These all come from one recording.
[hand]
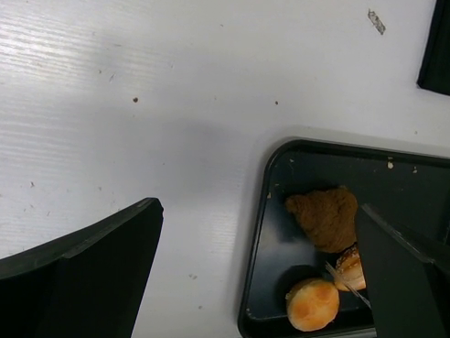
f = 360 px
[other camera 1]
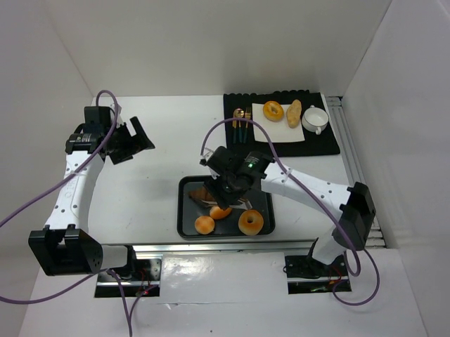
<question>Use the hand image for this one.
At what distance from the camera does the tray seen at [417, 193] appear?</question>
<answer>48.3 cm</answer>
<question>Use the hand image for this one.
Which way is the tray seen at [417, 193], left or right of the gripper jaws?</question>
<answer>right</answer>
